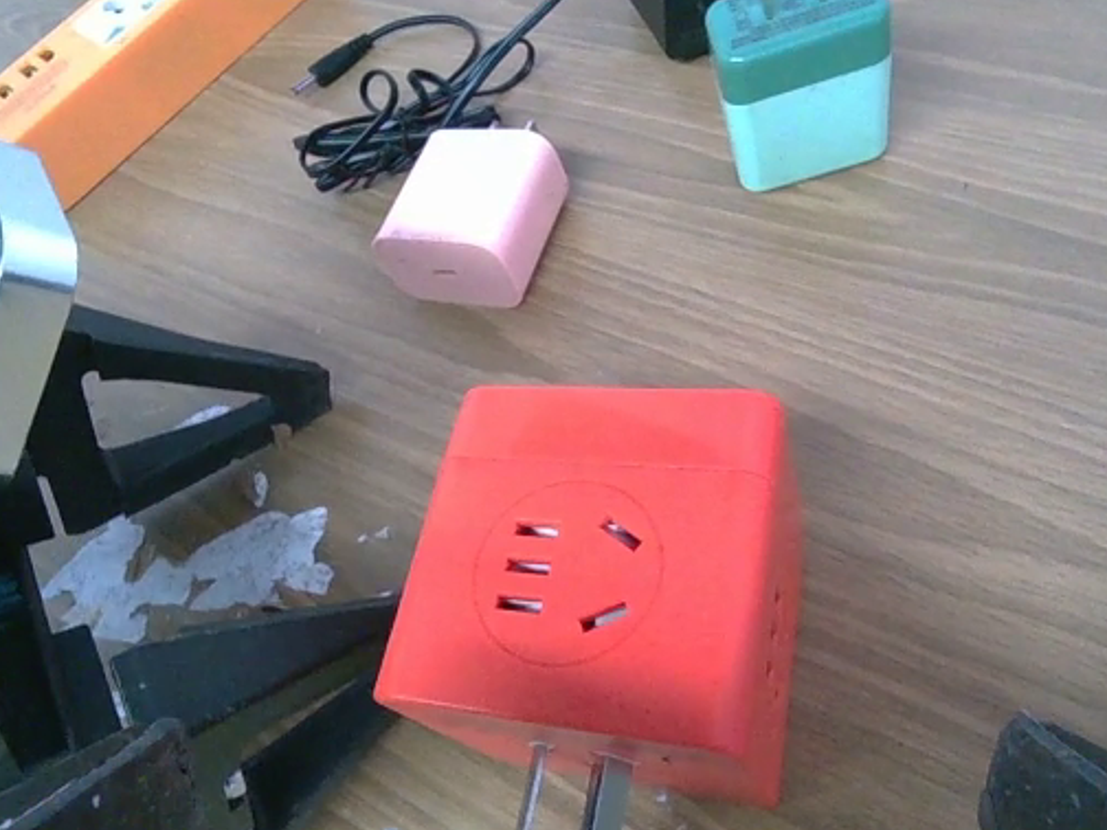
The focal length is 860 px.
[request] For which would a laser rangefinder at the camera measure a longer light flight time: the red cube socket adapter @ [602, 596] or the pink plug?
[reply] the pink plug
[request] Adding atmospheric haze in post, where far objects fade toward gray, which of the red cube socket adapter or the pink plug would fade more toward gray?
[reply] the pink plug
